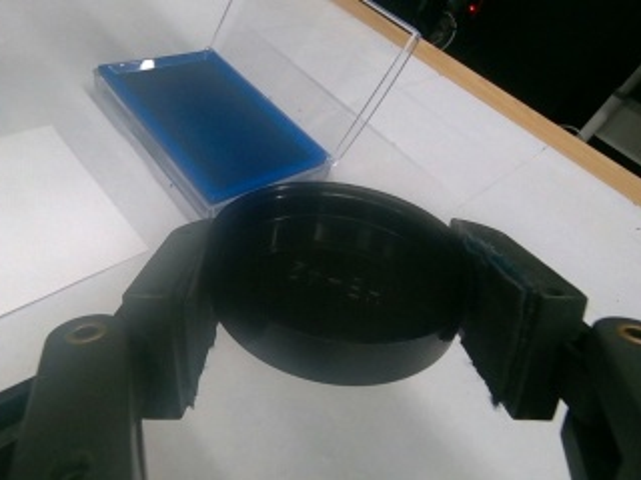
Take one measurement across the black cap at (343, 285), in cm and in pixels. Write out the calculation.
Real size: about 4.6 cm
Endpoints: (207, 256), (464, 311)
Size in the image = sqrt((464 - 207)^2 + (311 - 256)^2) = 263 px
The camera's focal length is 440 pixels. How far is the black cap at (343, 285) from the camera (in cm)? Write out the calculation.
Depth = focal length * real size / size in the image = 440 * 4.6 / 263 = 7.7 cm
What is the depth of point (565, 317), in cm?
6.1
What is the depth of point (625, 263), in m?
0.287
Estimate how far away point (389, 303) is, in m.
0.080
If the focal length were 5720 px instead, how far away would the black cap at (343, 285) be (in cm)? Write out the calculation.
Depth = focal length * real size / size in the image = 5720 * 4.6 / 263 = 100.0 cm
